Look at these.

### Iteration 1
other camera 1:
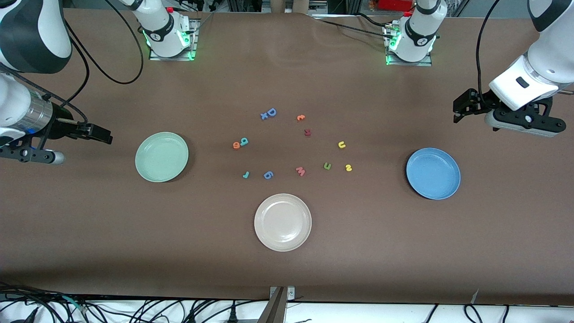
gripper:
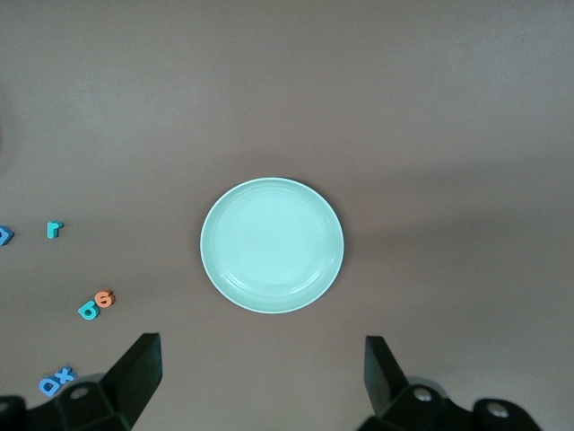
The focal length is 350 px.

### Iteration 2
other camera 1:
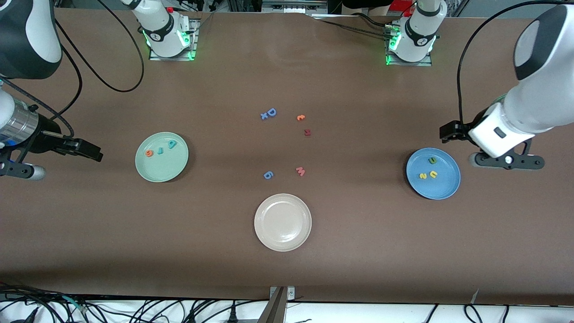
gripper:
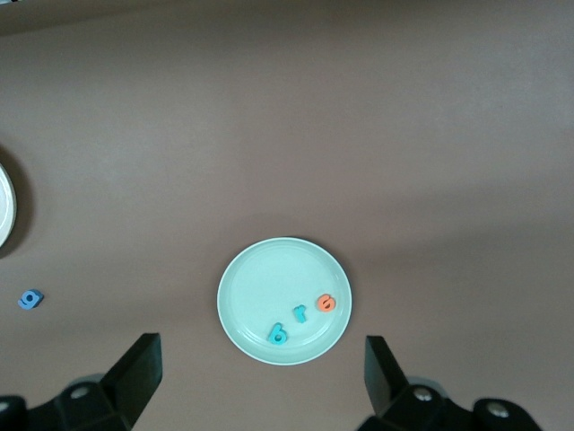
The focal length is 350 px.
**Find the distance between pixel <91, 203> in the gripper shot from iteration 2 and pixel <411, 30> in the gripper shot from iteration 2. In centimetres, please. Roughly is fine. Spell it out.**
Fifty-two centimetres

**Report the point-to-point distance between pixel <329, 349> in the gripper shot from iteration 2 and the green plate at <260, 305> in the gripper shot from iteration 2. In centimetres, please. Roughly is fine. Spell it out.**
Twelve centimetres

